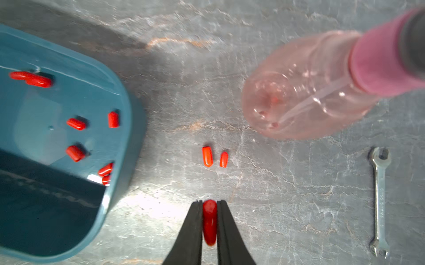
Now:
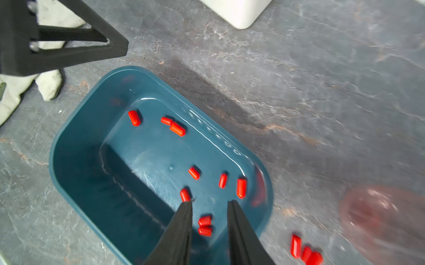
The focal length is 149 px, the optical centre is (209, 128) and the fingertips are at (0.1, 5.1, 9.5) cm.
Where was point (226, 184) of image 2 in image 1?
[119, 123]
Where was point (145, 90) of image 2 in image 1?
out of view
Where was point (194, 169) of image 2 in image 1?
[76, 119]
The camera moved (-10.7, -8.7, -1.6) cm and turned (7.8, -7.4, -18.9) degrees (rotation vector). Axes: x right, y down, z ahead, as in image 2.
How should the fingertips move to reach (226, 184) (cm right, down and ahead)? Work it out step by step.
Same point in image 1: (119, 123)
Lens distortion: small
Corrected for the turn = (119, 123) rotated by (-7.8, 7.4, 18.9) degrees = (146, 119)
Shift in x = 146 - 226 = -80 px
Pixels from centre = 146 - 209 = -63 px
Depth = (focal length · move right - pixels from centre · move ahead) / shift = (149 · (-10.7) - (-63) · (-1.6)) / (-80) = (-1594.3 - 100.8) / (-80) = -1695.1 / (-80) = 21.2 cm
Right of the camera ≈ 2.4 cm
Down from the camera ≈ 7.5 cm
From the fingertips = (right, down, depth) - fingertips = (2.4, 7.5, 21.2) - (0.1, 5.1, 9.5) = (2.3, 2.4, 11.7) cm
Between the fingers? no
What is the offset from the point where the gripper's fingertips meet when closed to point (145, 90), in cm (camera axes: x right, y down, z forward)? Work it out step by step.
Same point in image 1: out of view, so can't triangulate
Depth by eye ≈ 22.7 cm
Right of the camera ≈ -9.7 cm
Down from the camera ≈ -5.3 cm
From the fingertips = (right, down, depth) - fingertips = (-9.7, -5.3, 22.7) - (0.1, 5.1, 9.5) = (-9.8, -10.4, 13.2) cm
Between the fingers? no
